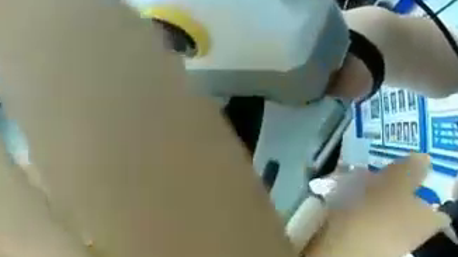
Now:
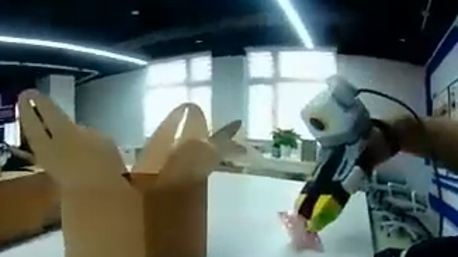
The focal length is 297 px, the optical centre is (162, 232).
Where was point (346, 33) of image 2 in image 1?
hidden
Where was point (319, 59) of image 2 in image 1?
hidden
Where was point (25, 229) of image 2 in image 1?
out of view
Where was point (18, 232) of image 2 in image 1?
out of view
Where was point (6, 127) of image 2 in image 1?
out of view
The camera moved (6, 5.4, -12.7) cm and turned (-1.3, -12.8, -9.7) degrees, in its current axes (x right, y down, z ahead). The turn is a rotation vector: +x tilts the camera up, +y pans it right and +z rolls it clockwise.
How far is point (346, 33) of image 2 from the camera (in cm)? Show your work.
In image 1: hidden, so can't triangulate
Depth ≈ 280.3 cm
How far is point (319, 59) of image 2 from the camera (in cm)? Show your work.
In image 1: hidden, so can't triangulate
Depth ≈ 348.9 cm
